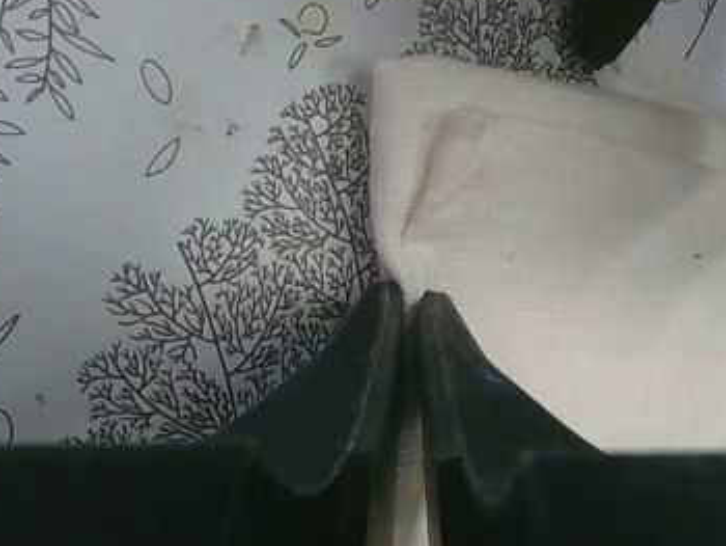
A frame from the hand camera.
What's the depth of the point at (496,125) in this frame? 15.5 cm
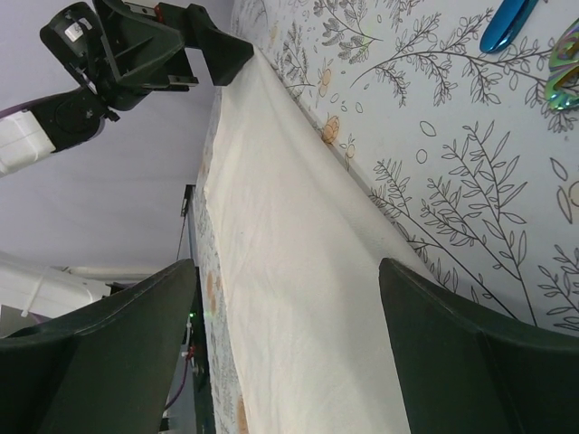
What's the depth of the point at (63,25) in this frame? 40.3 cm
